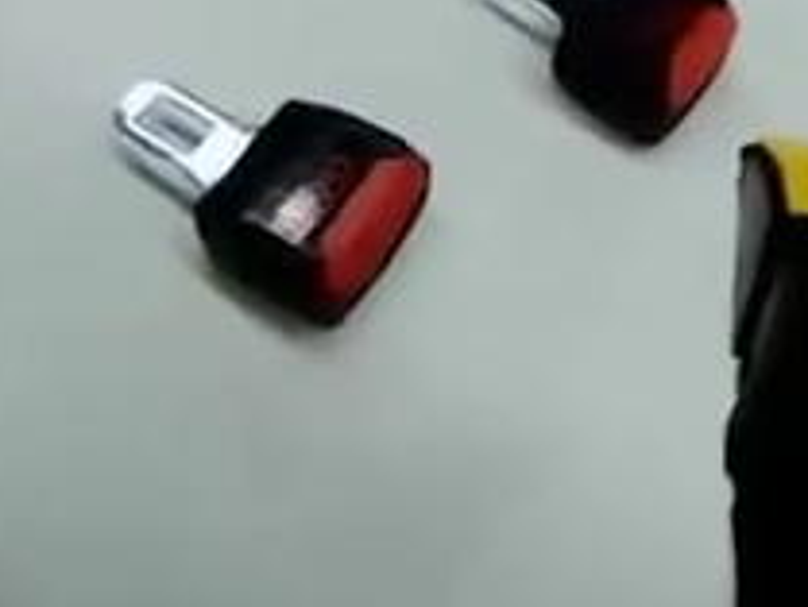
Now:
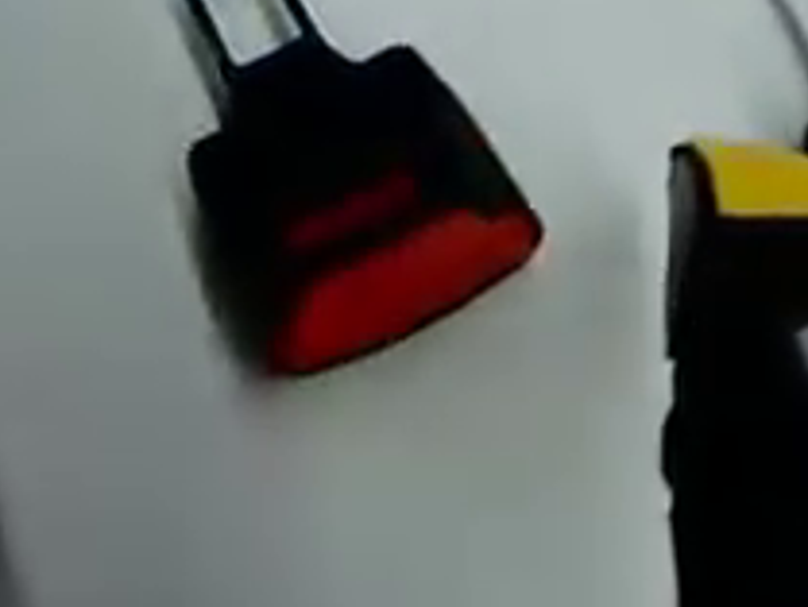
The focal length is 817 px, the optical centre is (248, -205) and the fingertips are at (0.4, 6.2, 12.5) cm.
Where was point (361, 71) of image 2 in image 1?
[273, 121]
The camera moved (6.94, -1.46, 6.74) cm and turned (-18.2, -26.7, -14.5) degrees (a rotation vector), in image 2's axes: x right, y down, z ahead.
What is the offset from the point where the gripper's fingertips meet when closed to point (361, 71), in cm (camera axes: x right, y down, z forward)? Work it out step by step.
In image 1: (273, 121)
Lens distortion: large, but it mostly cancels out here
Corrected for the turn = (273, 121) rotated by (18.2, 26.7, 14.5) degrees = (613, -91)
Disparity in x = 613 - 361 = 252 px
Pixels from centre = 613 - 248 = 365 px
Depth = (focal length * move right - pixels from centre * move ahead) / disparity = (817 * 6.94 - 365 * 6.74) / 252 = (5669.98 - 2460.1) / 252 = 3209.88 / 252 = 12.7 cm
Right of the camera ~ 1.8 cm
Down from the camera ~ 4.5 cm
From the fingertips = (right, down, depth) - fingertips = (1.8, 4.5, 12.7) - (0.4, 6.2, 12.5) = (1.4, -1.7, 0.2) cm
Between the fingers? maybe
